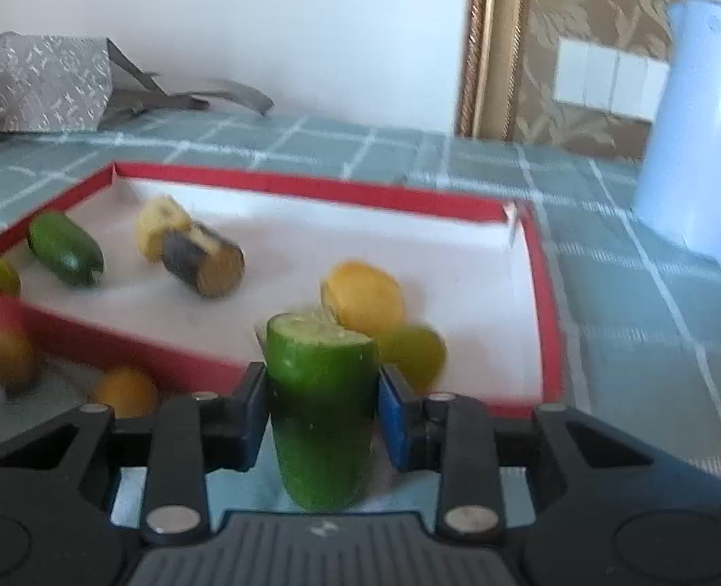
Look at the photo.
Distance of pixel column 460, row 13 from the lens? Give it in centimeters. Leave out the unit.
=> 67.0
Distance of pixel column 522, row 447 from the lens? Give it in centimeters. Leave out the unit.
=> 8.8
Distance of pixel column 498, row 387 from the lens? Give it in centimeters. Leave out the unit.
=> 23.2
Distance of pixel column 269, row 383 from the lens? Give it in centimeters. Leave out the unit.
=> 12.9
